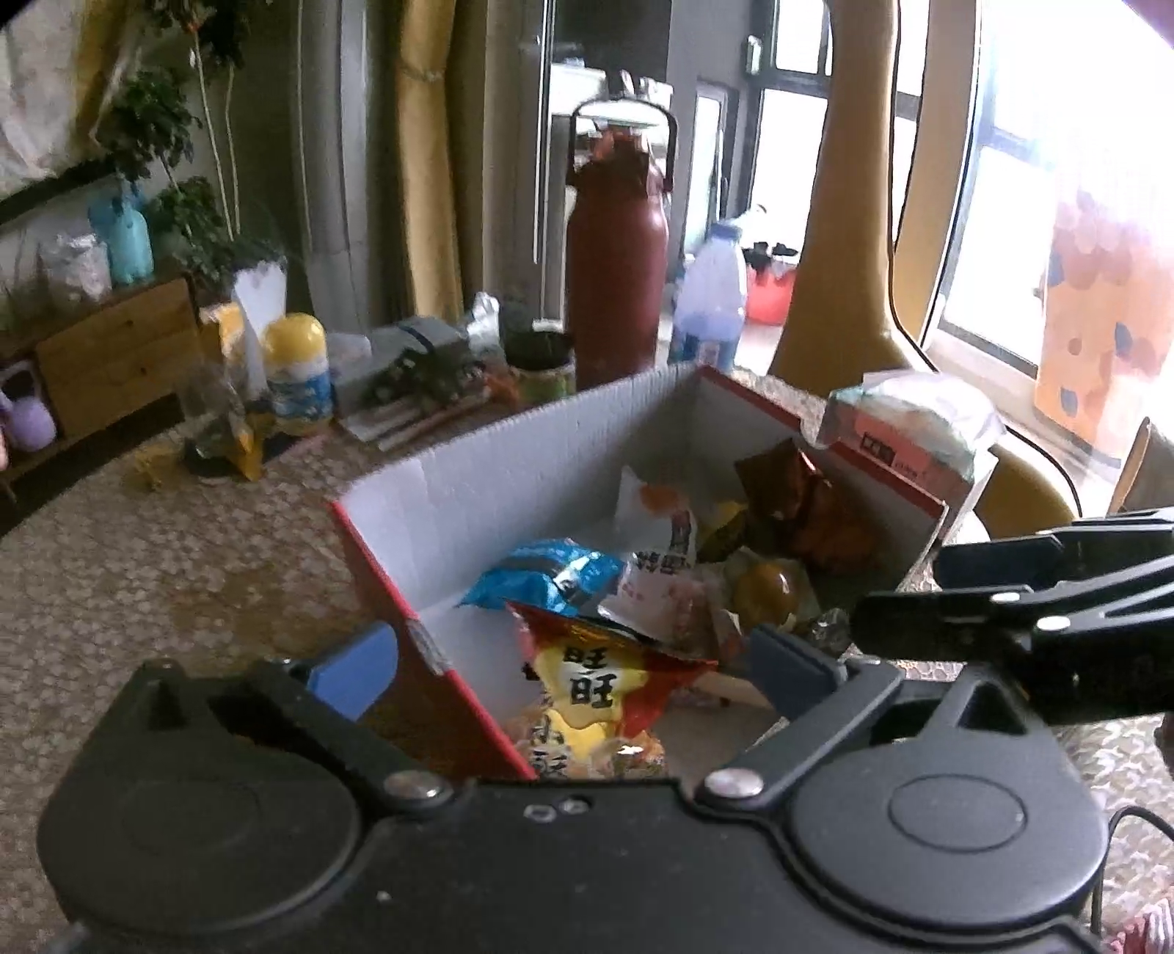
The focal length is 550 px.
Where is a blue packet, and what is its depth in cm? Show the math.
Location: (564, 577)
Endpoints: (488, 570), (614, 581)
Apparent span = sqrt((614 - 488)^2 + (581 - 570)^2) = 126 px
Real span ≈ 7.3 cm
Depth = focal length * real span / apparent span = 550 * 7.3 / 126 = 31.9 cm
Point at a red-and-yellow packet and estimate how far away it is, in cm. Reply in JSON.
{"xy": [596, 674], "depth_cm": 22.1}
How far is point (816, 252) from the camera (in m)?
0.720
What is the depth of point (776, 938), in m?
0.036
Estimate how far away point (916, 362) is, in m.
0.710
